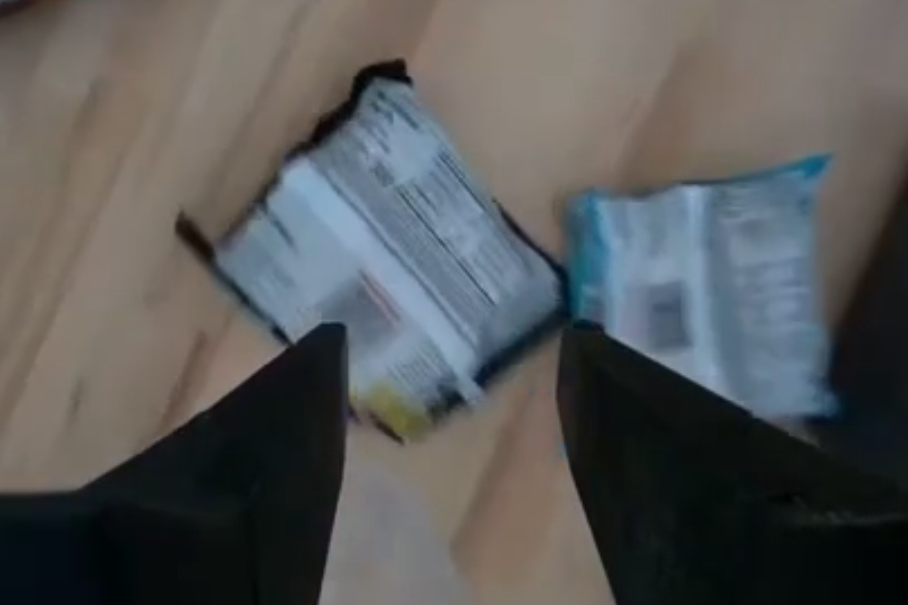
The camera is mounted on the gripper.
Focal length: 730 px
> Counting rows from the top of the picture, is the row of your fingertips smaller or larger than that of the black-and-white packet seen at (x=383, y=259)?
Larger.
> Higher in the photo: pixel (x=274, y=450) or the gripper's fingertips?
The gripper's fingertips.
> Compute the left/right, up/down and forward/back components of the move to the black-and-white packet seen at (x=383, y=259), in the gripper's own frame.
Left 1.6 centimeters, down 4.7 centimeters, forward 15.9 centimeters.
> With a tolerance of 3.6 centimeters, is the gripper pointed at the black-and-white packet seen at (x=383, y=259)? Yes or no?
No.
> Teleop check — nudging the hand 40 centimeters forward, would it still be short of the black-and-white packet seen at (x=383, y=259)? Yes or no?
No.
